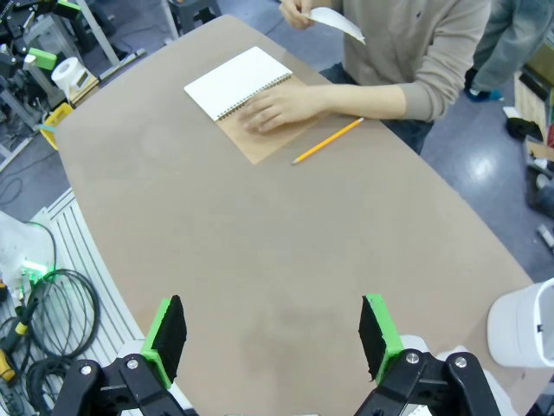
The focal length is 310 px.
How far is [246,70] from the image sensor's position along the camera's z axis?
67.0 centimetres

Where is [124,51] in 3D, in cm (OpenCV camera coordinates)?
(-125.9, -135.3, 211.5)

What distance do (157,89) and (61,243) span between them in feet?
1.570

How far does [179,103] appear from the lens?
655mm

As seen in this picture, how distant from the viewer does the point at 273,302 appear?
19.13 inches

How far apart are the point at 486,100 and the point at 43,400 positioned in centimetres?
262.5

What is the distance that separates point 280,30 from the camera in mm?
1966

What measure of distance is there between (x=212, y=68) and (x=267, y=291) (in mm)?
532

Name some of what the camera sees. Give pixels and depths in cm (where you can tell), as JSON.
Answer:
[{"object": "torn white paper", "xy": [338, 23]}, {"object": "yellow pencil", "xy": [327, 140], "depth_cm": 58.3}, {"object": "open spiral notebook", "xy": [238, 81], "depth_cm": 66.0}]

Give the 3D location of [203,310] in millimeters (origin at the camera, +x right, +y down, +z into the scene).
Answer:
(-120, 152, 487)

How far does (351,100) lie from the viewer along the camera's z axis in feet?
1.825

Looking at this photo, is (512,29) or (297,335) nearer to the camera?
(297,335)

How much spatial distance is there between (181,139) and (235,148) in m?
0.123

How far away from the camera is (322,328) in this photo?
0.464 m

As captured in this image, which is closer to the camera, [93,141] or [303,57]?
[93,141]

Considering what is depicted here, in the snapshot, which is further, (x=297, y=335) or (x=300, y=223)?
(x=300, y=223)

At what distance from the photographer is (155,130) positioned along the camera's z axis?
63.2 centimetres

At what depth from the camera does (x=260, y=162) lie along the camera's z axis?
0.580 metres
